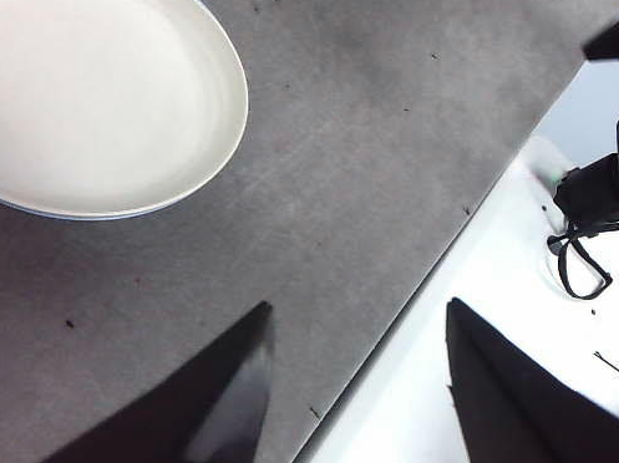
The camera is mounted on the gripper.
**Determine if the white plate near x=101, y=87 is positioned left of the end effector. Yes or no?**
Yes

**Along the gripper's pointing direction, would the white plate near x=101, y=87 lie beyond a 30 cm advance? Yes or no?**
No

